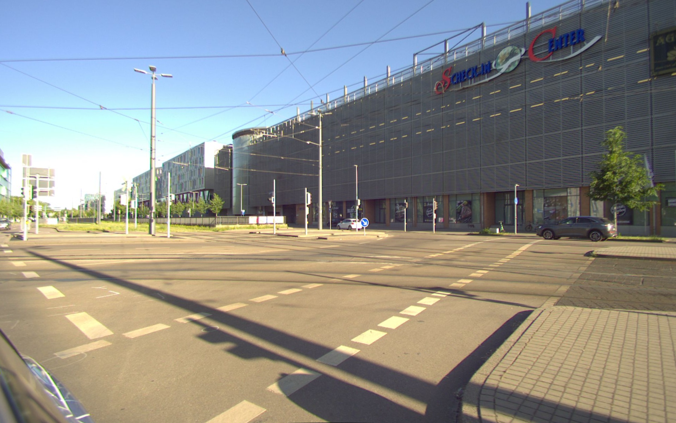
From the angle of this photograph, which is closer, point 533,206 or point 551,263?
point 551,263

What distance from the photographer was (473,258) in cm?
1253

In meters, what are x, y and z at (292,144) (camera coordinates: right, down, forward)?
(-9.16, -14.48, 79.91)

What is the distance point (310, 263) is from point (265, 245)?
8106 mm

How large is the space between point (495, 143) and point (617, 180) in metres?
18.1

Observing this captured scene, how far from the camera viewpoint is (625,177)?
998 inches

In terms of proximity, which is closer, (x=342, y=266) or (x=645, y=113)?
(x=342, y=266)

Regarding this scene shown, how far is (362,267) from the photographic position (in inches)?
403

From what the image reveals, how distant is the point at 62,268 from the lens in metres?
10.3

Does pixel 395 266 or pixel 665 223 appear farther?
pixel 665 223

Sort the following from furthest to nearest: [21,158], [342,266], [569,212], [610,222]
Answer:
1. [569,212]
2. [21,158]
3. [610,222]
4. [342,266]

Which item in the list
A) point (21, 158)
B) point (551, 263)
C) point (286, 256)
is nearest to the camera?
point (551, 263)

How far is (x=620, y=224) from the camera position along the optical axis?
21701mm

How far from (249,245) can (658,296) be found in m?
16.7

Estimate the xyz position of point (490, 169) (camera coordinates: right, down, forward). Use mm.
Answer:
(19163, -4846, 42531)

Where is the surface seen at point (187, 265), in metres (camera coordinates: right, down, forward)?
(-4.46, 1.63, 10.74)

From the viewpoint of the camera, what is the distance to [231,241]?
21608mm

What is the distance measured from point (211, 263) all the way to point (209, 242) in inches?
420

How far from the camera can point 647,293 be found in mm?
6563

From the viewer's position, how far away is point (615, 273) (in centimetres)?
922

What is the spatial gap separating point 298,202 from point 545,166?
48241 mm

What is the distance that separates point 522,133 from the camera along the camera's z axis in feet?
130

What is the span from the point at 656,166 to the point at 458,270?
33.4 metres
